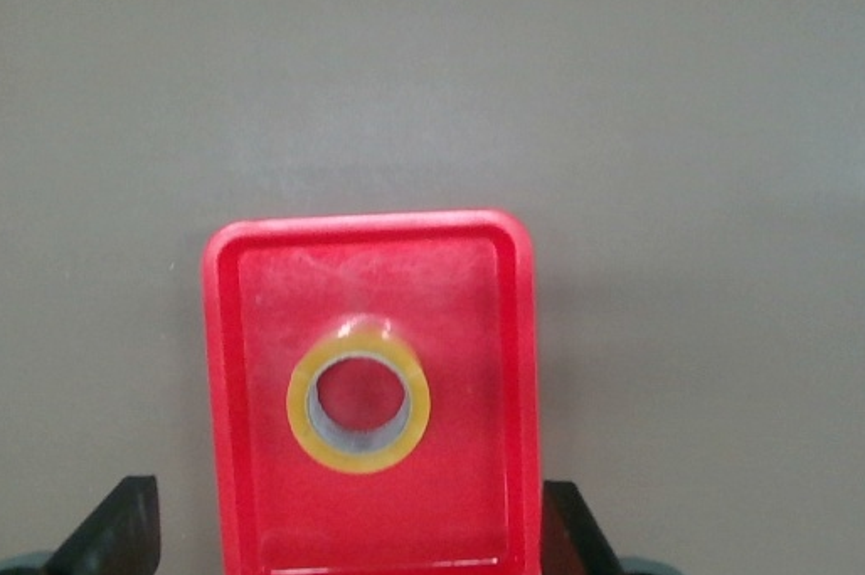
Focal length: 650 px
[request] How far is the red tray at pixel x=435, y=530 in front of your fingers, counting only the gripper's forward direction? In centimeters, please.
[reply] 37.6 centimeters
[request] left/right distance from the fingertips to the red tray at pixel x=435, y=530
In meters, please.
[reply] 0.045 meters to the right
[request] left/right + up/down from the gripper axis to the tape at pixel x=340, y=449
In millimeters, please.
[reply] 32 millimeters to the left, then 129 millimeters down
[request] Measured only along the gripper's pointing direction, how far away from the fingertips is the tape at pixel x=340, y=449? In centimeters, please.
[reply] 33.5 centimeters
